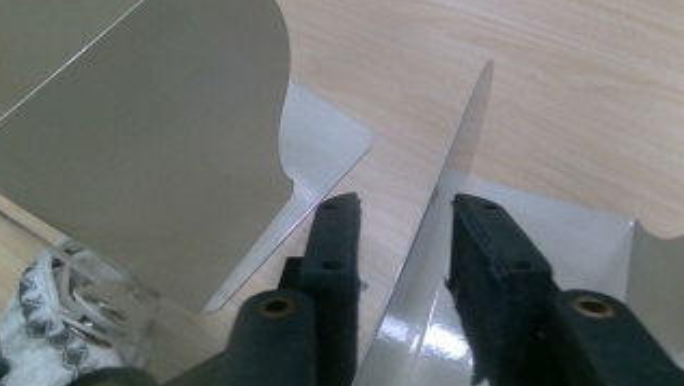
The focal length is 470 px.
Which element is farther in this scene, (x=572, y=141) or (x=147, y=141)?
(x=572, y=141)

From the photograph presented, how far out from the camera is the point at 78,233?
0.137 metres

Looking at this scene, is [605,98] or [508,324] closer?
[508,324]

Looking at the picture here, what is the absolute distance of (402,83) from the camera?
0.292 metres

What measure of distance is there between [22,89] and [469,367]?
0.727ft

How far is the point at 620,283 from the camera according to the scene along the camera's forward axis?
217mm

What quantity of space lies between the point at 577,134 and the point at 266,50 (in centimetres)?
18.3

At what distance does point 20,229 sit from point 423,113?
0.245 meters

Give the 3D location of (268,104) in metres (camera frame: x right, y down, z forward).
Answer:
(-0.028, -0.035, 0.186)

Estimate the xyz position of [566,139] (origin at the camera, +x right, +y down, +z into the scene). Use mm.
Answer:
(126, -30, 257)

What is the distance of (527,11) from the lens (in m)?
0.305

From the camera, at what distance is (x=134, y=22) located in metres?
0.121

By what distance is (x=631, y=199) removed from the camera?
0.236 meters

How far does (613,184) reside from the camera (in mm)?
241

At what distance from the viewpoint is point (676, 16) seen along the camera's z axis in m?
0.286

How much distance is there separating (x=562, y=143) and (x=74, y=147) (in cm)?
23.4

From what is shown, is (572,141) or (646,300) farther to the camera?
(572,141)
